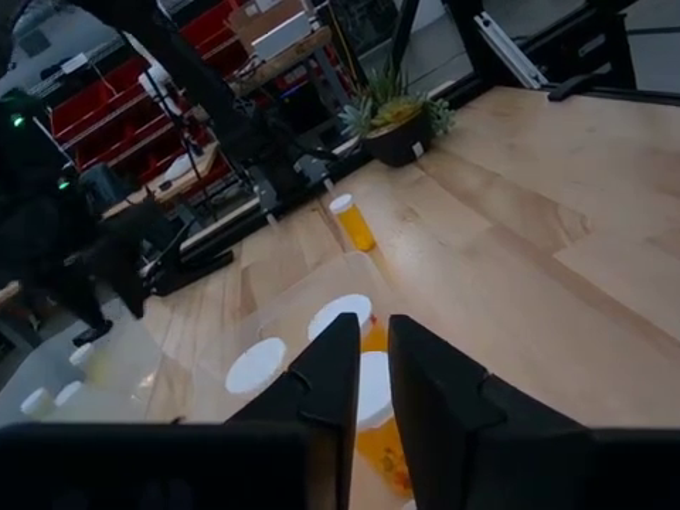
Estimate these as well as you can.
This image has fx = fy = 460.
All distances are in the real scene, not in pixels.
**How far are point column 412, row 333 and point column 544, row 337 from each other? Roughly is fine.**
23 cm

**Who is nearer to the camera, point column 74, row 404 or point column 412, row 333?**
Point column 412, row 333

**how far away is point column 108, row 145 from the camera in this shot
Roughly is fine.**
349 cm

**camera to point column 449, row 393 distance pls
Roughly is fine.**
7 cm

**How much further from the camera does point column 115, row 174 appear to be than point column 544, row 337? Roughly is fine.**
315 cm

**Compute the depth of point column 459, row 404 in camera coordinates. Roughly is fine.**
6 cm

